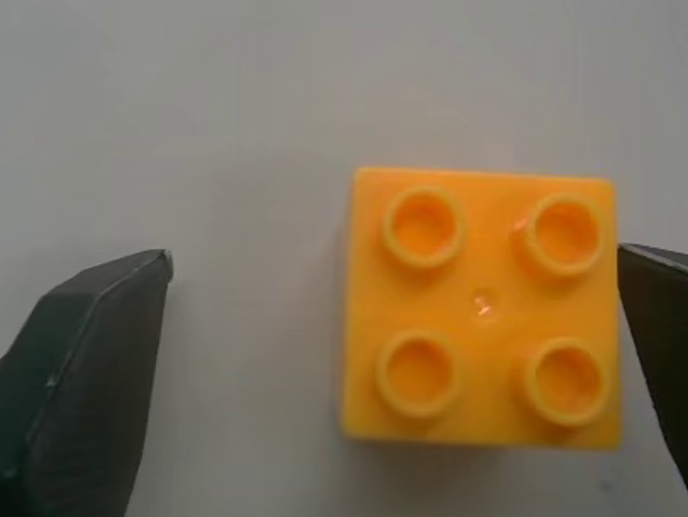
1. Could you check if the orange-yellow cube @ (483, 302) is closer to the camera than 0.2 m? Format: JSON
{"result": true}
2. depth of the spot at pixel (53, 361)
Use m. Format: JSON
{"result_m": 0.06}
